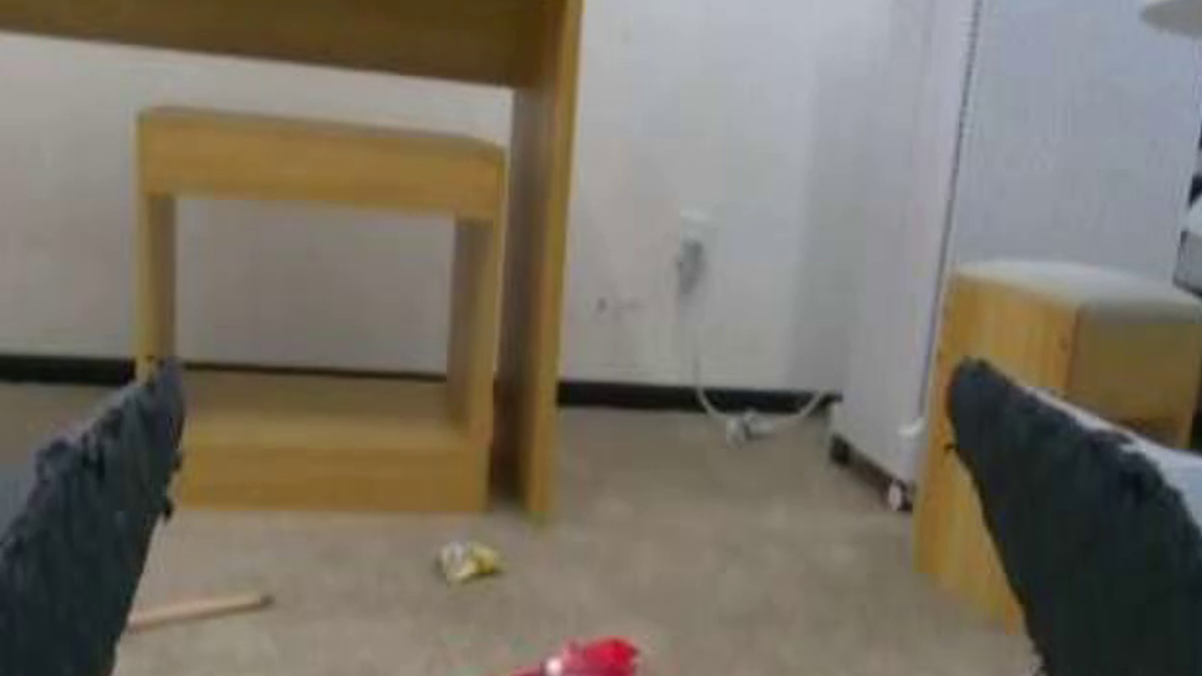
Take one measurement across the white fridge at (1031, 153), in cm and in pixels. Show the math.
Real size ≈ 59.6 cm
Opposite edges: (884, 127), (1190, 182)
Size in the image = √((1190 − 884)² + (182 − 127)²) = 311 px
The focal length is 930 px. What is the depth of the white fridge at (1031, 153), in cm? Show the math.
Depth = focal length × real size / size in the image = 930 × 59.6 / 311 = 178.2 cm
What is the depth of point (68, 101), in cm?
199.5
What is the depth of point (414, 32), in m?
1.803
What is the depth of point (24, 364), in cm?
204.8
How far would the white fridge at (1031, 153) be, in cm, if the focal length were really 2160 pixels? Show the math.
Depth = focal length × real size / size in the image = 2160 × 59.6 / 311 = 413.9 cm
